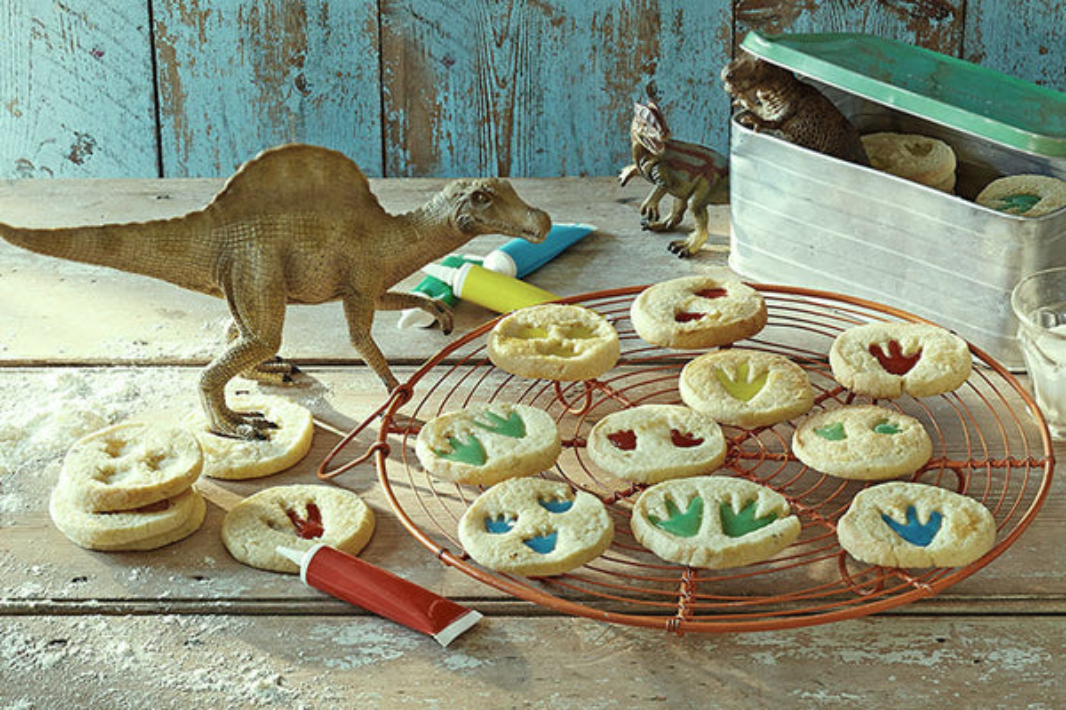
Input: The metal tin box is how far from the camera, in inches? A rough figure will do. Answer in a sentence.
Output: From the viewpoint of this photo, the metal tin box is 35in away.
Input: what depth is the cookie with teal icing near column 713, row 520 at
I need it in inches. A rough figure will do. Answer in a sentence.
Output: The image puts the cookie with teal icing near column 713, row 520 at a depth of 28in.
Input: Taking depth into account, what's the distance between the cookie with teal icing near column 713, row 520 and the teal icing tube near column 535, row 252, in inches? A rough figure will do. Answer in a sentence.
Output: The teal icing tube near column 535, row 252 lies at a distance from the cookie with teal icing near column 713, row 520 of about 12in.
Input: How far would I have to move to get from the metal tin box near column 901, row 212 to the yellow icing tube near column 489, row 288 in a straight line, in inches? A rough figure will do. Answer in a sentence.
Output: Measured in 3D, the distance from the metal tin box near column 901, row 212 to the yellow icing tube near column 489, row 288 is 8in.
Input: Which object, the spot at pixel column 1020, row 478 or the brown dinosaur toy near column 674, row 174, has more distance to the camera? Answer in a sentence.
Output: As for the spot at pixel column 1020, row 478 and the brown dinosaur toy near column 674, row 174, the farther away is the brown dinosaur toy near column 674, row 174.
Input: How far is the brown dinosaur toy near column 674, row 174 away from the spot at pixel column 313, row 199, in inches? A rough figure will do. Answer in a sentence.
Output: Measured point to point, the brown dinosaur toy near column 674, row 174 and the spot at pixel column 313, row 199 are 10in apart.
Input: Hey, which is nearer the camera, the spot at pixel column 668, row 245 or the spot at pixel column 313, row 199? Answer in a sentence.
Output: Between the spot at pixel column 668, row 245 and the spot at pixel column 313, row 199, the one closer to the camera is the spot at pixel column 313, row 199.
